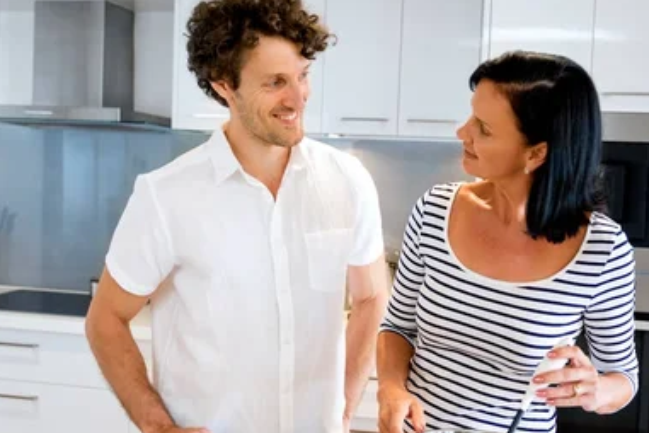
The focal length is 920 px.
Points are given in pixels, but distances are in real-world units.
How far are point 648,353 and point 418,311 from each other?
140 cm

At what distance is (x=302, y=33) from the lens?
71.5 inches

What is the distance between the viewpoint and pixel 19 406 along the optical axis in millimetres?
3310

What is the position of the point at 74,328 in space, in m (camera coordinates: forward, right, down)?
(3.20, -0.86, 0.39)

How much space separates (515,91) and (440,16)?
62.8 inches

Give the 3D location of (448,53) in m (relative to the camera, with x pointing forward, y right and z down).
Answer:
(3.12, 0.42, -0.55)

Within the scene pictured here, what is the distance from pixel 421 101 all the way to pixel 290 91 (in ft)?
4.77

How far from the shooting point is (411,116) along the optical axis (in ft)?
10.4

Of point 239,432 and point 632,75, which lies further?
point 632,75

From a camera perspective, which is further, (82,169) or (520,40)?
(82,169)

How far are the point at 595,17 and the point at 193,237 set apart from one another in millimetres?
1587

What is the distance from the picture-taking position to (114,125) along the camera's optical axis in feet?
11.5

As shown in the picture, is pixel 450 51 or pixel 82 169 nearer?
pixel 450 51

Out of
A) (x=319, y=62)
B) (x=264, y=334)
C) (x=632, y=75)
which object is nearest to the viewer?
(x=264, y=334)

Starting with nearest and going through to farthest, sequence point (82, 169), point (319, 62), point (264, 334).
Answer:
point (264, 334)
point (319, 62)
point (82, 169)

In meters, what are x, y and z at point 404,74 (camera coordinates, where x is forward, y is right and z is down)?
(3.16, 0.28, -0.49)

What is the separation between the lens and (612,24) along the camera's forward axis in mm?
2749

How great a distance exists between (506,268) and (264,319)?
0.49m

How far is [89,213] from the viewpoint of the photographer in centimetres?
390

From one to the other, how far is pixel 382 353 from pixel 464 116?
1583 mm

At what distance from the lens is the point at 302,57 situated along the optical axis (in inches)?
72.0

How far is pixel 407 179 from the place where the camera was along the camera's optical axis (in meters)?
3.51

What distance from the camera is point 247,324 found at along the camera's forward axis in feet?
5.89
